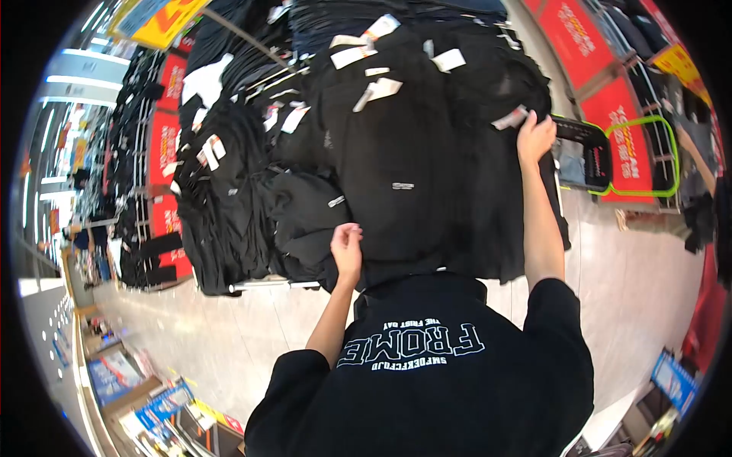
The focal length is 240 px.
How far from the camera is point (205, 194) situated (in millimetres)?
758

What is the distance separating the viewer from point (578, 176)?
87.3 cm

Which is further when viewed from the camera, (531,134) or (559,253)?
(531,134)

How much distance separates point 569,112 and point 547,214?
1.332m

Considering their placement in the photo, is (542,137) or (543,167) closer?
(542,137)

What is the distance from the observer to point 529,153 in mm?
395

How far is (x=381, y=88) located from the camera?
0.416m

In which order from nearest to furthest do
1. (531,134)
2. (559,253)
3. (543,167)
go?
(559,253), (531,134), (543,167)

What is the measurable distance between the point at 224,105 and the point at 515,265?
101.3 centimetres

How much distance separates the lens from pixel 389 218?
612 mm

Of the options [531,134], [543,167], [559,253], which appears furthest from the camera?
[543,167]

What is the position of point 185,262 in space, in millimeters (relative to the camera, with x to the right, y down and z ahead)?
(-1355, 231, 1262)

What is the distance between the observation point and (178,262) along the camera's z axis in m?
1.204

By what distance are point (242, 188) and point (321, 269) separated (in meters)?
0.404

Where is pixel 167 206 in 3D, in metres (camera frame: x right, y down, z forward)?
(-1.543, -0.177, 1.222)

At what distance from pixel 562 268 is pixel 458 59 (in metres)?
0.499

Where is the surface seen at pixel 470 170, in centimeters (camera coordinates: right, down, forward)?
(22.9, -14.3, 51.9)

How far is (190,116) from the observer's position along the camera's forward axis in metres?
0.731

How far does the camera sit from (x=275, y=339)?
5.634ft

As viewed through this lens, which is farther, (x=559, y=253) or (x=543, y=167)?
(x=543, y=167)

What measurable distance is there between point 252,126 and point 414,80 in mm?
549

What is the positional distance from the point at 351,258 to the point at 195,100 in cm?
103.2

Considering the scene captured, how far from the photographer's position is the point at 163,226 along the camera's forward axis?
3.862 ft
